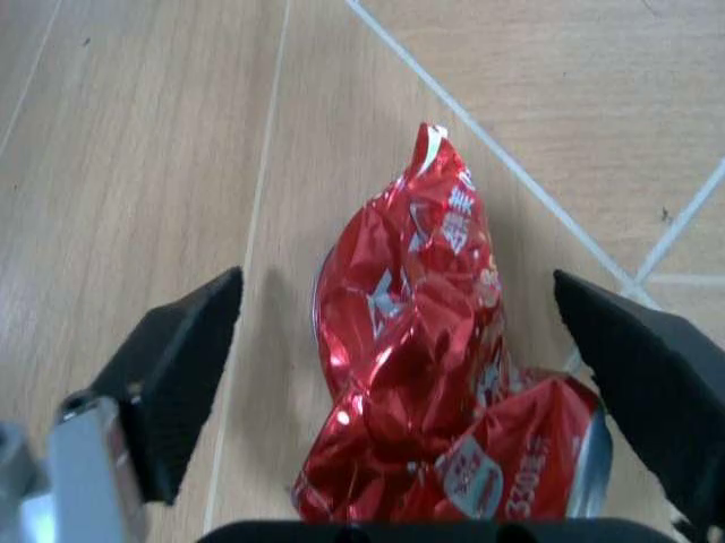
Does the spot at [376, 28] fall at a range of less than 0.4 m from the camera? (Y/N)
Y
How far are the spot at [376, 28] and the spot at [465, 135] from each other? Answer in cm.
6.7
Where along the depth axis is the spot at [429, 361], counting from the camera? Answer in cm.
9.2
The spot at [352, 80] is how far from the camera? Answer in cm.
18.6
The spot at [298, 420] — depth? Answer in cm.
14.6
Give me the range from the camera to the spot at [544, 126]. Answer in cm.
16.3
